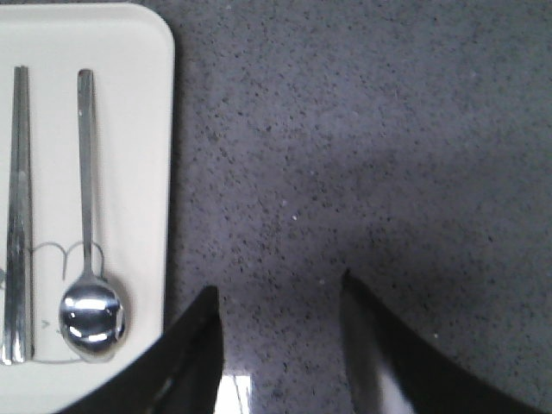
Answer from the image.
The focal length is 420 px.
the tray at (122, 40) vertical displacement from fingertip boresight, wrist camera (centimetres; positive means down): -6.8
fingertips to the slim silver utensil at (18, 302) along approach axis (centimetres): 11.4
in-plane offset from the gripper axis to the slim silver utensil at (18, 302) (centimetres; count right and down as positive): -15.3, 7.5
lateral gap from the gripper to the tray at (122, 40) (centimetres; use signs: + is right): -10.7
